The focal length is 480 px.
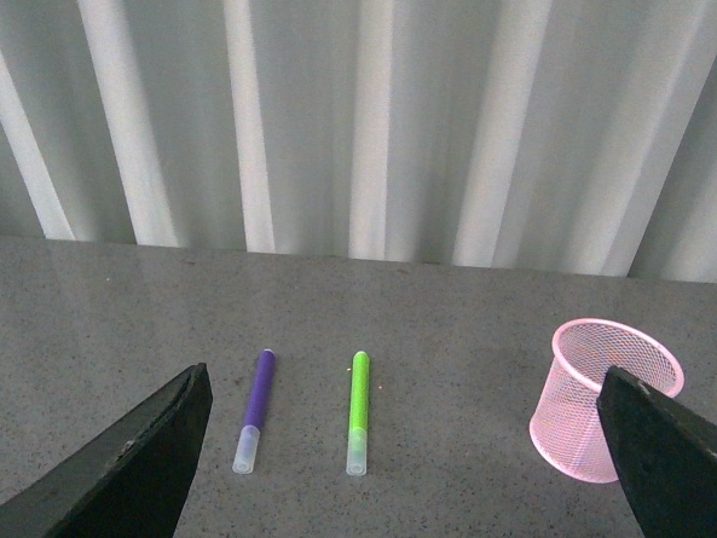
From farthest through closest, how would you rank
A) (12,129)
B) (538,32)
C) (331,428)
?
1. (12,129)
2. (538,32)
3. (331,428)

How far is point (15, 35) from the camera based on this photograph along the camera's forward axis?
0.547 m

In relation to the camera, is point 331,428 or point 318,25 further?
point 318,25

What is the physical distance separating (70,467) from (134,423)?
11 mm

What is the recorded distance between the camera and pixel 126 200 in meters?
0.677

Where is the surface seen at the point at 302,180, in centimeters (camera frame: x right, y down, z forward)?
(-7.4, -11.7, 64.3)

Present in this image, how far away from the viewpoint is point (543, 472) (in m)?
0.381

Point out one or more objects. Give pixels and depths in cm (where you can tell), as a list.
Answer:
- purple pen (253, 409): 41.7 cm
- cup (570, 420)

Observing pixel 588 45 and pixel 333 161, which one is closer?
pixel 588 45

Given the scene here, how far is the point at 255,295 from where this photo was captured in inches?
22.95

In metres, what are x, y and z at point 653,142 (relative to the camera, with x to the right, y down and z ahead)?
(0.344, -0.148, 0.564)

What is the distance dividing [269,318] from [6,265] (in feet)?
1.226

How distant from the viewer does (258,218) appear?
25.47 inches

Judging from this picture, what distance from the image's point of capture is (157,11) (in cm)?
54.6

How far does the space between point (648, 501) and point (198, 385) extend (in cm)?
8.5

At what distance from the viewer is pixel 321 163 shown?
0.646 metres

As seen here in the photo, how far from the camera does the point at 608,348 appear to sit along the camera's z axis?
400 millimetres

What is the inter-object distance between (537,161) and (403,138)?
0.560ft
